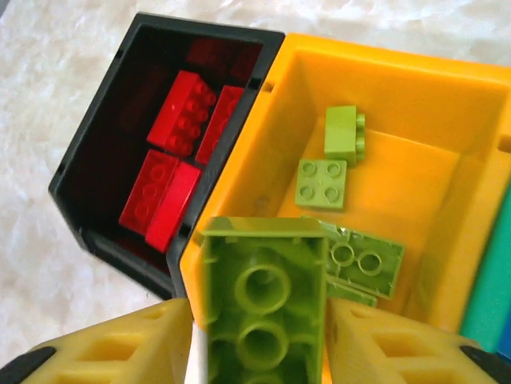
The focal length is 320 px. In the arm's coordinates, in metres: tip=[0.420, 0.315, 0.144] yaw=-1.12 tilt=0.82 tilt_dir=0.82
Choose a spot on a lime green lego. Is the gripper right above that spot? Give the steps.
Lime green lego: pixel (263, 304)
Where the gripper would land: (257, 314)
Gap right in the image ≈ 0.007 m
Gap up in the image ≈ 0.002 m
Image right, in the arm's axes = (cos(yaw), sin(yaw)) = (cos(-1.12), sin(-1.12)) = (0.436, -0.900)
Image up, in the arm's axes = (-sin(yaw), cos(yaw)) = (0.900, 0.436)
Move = gap right × image right + gap up × image up = 0.007 × (0.436, -0.900) + 0.002 × (0.900, 0.436) = (0.005, -0.005) m
Goal = tip + move = (0.420, 0.315) + (0.005, -0.005) = (0.425, 0.310) m
Distance to move = √(0.005² + (-0.005)²) = 0.007 m
Lined up (within 0.02 m)? 0.007 < 0.02, so yes
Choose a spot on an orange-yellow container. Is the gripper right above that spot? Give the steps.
Orange-yellow container: pixel (375, 65)
Where the gripper would land: (257, 314)
Gap right in the image ≈ 0.045 m
Gap up in the image ≈ 0.113 m
Image right, in the arm's axes = (cos(yaw), sin(yaw)) = (cos(-1.12), sin(-1.12)) = (0.436, -0.900)
Image up, in the arm's axes = (-sin(yaw), cos(yaw)) = (0.900, 0.436)
Move = gap right × image right + gap up × image up = 0.045 × (0.436, -0.900) + 0.113 × (0.900, 0.436) = (0.121, 0.009) m
Goal = tip + move = (0.420, 0.315) + (0.121, 0.009) = (0.541, 0.324) m
Distance to move = √(0.121² + 0.009²) = 0.121 m
Lined up (within 0.02 m)? 0.121 ≥ 0.02, so no
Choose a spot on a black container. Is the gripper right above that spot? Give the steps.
Black container: pixel (89, 159)
Where the gripper would land: (257, 314)
Gap right in the image ≈ -0.147 m
Gap up in the image ≈ 0.096 m
Image right, in the arm's axes = (cos(yaw), sin(yaw)) = (cos(-1.12), sin(-1.12)) = (0.436, -0.900)
Image up, in the arm's axes = (-sin(yaw), cos(yaw)) = (0.900, 0.436)
Move = gap right × image right + gap up × image up = -0.147 × (0.436, -0.900) + 0.096 × (0.900, 0.436) = (0.022, 0.174) m
Goal = tip + move = (0.420, 0.315) + (0.022, 0.174) = (0.442, 0.489) m
Distance to move = √(0.022² + 0.174²) = 0.175 m
Lined up (within 0.02 m)? 0.175 ≥ 0.02, so no
